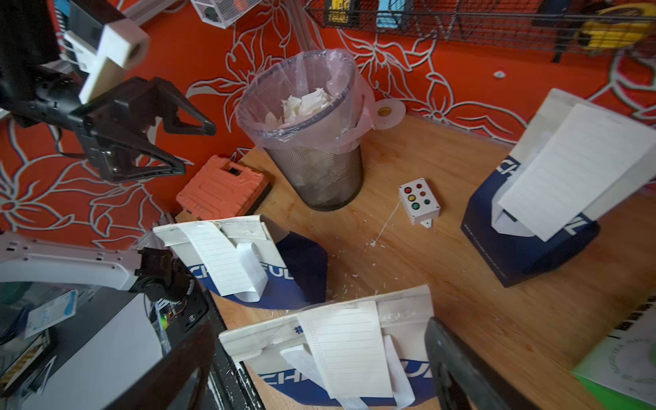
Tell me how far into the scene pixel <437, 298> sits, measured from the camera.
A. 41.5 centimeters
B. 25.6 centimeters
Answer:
A.
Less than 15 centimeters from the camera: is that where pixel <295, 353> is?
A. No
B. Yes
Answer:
A.
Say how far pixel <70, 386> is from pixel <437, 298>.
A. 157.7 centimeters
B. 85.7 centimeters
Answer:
B.
